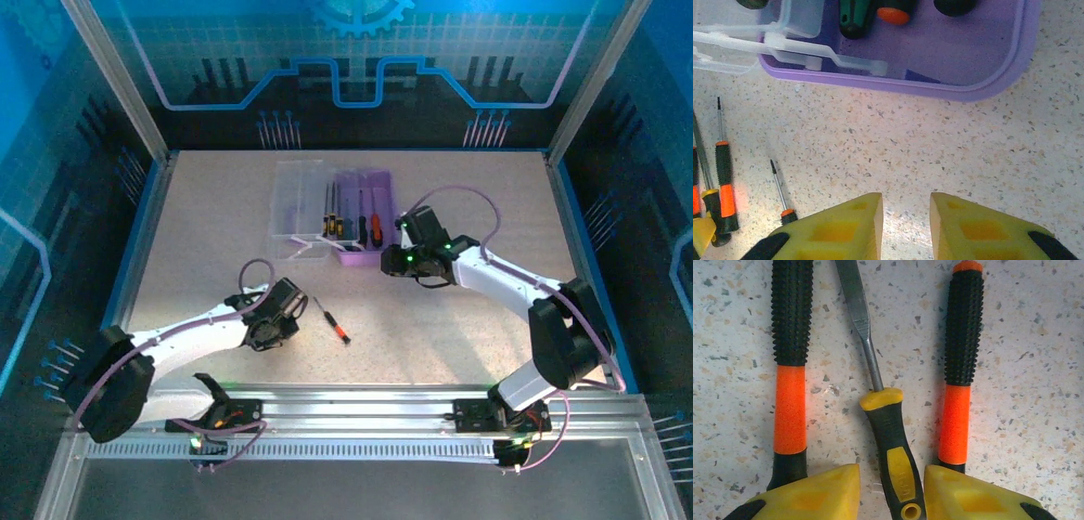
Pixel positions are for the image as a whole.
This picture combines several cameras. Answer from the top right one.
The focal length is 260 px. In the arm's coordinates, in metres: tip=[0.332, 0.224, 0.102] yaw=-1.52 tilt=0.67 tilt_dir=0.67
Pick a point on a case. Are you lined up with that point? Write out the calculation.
Case: at (1000, 81)
Going straight down, the gripper lands at: (960, 168)
Error right in the image ≈ 0.031 m
Error up in the image ≈ 0.046 m
Image right, in the arm's axes = (cos(yaw), sin(yaw)) = (cos(-1.52), sin(-1.52)) = (0.051, -0.999)
Image up, in the arm's axes = (-sin(yaw), cos(yaw)) = (0.999, 0.051)
Move = error right × image right + error up × image up = 0.031 × (0.051, -0.999) + 0.046 × (0.999, 0.051) = (0.048, -0.029) m
Goal = tip + move = (0.332, 0.224) + (0.048, -0.029) = (0.380, 0.195) m
Length of the move = √(0.048² + (-0.029)²) = 0.056 m
Lined up (within 0.02 m)? 0.056 ≥ 0.02, so no
